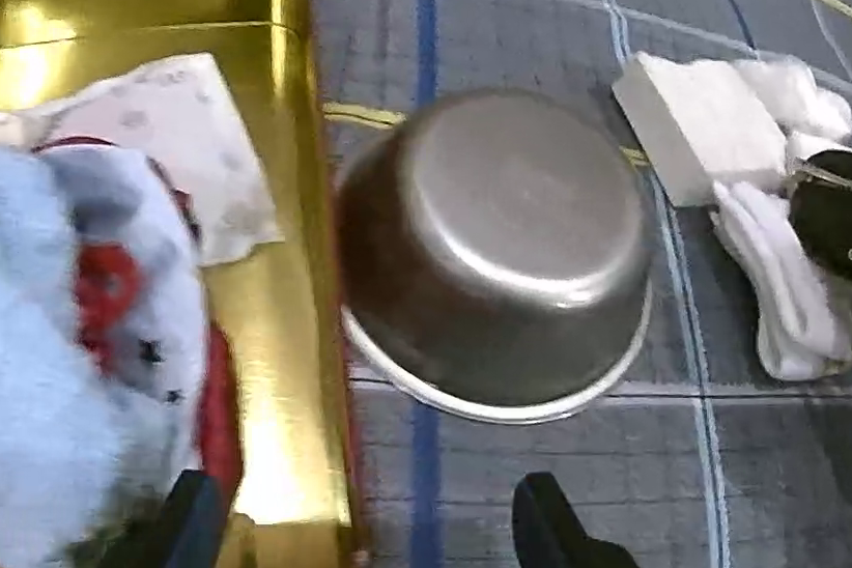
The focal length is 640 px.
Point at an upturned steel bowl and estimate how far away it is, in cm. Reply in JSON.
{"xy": [502, 251], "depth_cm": 18.0}
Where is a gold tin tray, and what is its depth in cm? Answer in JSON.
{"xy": [274, 240], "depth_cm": 21.4}
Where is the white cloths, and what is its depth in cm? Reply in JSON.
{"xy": [779, 282], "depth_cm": 20.4}
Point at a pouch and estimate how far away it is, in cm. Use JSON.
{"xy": [842, 208], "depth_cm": 20.7}
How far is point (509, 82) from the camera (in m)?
0.269
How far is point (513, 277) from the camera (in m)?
0.178
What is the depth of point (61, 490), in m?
0.117
